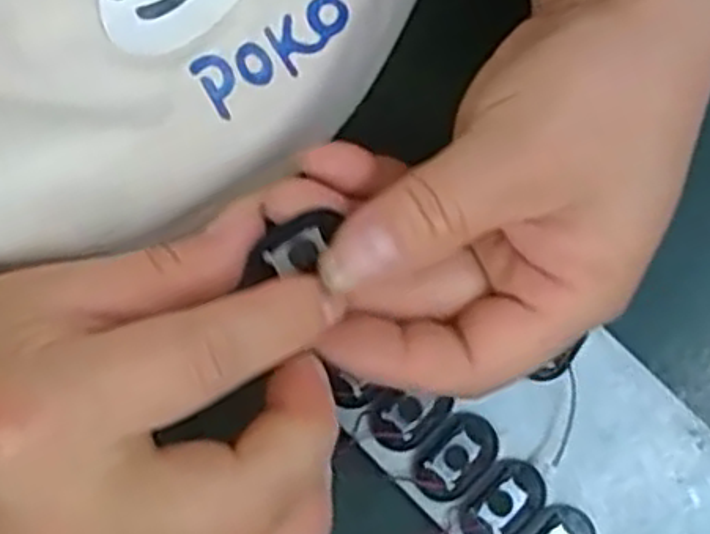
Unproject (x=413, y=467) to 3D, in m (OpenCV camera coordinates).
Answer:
(0.018, 0.061, 0.283)

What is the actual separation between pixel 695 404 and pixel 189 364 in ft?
0.543

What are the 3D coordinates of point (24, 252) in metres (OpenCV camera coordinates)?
(-0.089, -0.004, 0.252)

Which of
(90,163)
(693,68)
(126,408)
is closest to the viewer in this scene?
(126,408)

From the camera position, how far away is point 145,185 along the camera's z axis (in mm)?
256

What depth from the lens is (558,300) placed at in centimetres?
21.8

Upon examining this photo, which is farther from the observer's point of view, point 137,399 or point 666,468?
point 666,468

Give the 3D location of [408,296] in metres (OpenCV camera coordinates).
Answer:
(0.014, 0.008, 0.234)

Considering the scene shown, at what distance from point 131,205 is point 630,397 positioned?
0.160m

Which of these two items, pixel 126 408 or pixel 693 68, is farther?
pixel 693 68

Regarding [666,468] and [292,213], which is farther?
[666,468]

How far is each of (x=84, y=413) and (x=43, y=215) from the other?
7.9 centimetres

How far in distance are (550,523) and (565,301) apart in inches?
3.54

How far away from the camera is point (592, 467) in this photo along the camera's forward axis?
278 mm

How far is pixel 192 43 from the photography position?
24.2cm

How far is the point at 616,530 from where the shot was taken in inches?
10.83

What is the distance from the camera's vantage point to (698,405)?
281mm

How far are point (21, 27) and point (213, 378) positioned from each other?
0.324 feet

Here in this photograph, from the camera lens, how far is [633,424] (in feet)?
0.916

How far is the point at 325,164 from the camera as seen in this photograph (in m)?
0.246

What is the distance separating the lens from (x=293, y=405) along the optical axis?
21.0 cm

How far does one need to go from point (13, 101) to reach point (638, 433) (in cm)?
20.0

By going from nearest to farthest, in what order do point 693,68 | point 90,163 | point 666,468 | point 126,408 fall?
1. point 126,408
2. point 693,68
3. point 90,163
4. point 666,468
